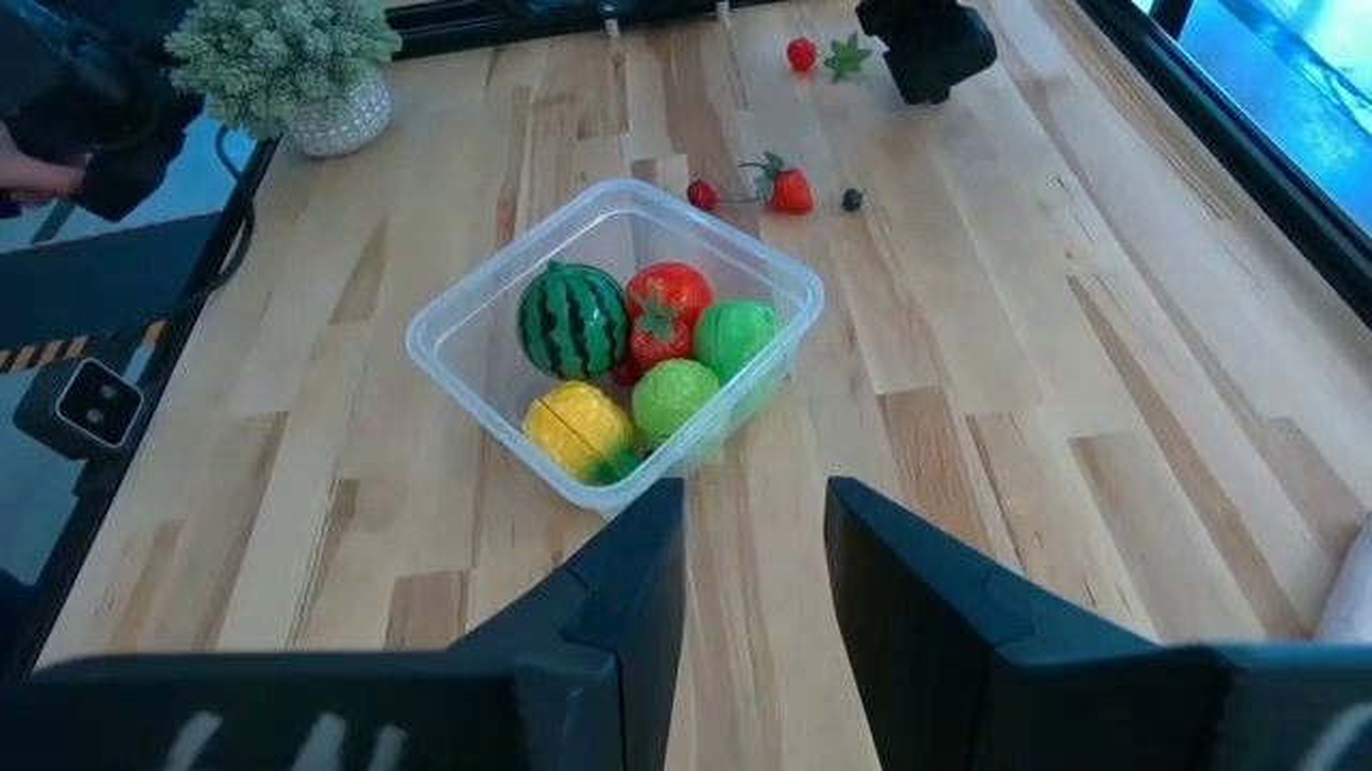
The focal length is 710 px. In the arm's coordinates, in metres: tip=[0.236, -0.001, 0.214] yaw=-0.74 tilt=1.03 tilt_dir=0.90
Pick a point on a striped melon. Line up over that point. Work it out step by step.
Striped melon: at (573, 320)
Where the gripper would land: below the image
Gap right in the image ≈ -0.098 m
Gap up in the image ≈ 0.204 m
Image right, in the arm's axes = (cos(yaw), sin(yaw)) = (cos(-0.74), sin(-0.74)) = (0.738, -0.674)
Image up, in the arm's axes = (-sin(yaw), cos(yaw)) = (0.674, 0.738)
Move = gap right × image right + gap up × image up = -0.098 × (0.738, -0.674) + 0.204 × (0.674, 0.738) = (0.065, 0.217) m
Target = tip + move = (0.236, -0.001) + (0.065, 0.217) = (0.301, 0.216) m
Distance to move = √(0.065² + 0.217²) = 0.227 m
Lined up already (within 0.02 m)? 0.227 ≥ 0.02, so no
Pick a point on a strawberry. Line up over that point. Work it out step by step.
Strawberry: at (792, 195)
Where the gripper would land: below the image
Gap right in the image ≈ 0.027 m
Gap up in the image ≈ 0.360 m
Image right, in the arm's axes = (cos(yaw), sin(yaw)) = (cos(-0.74), sin(-0.74)) = (0.738, -0.674)
Image up, in the arm's axes = (-sin(yaw), cos(yaw)) = (0.674, 0.738)
Move = gap right × image right + gap up × image up = 0.027 × (0.738, -0.674) + 0.360 × (0.674, 0.738) = (0.263, 0.247) m
Target = tip + move = (0.236, -0.001) + (0.263, 0.247) = (0.499, 0.246) m
Distance to move = √(0.263² + 0.247²) = 0.361 m
Lined up already (within 0.02 m)? 0.361 ≥ 0.02, so no
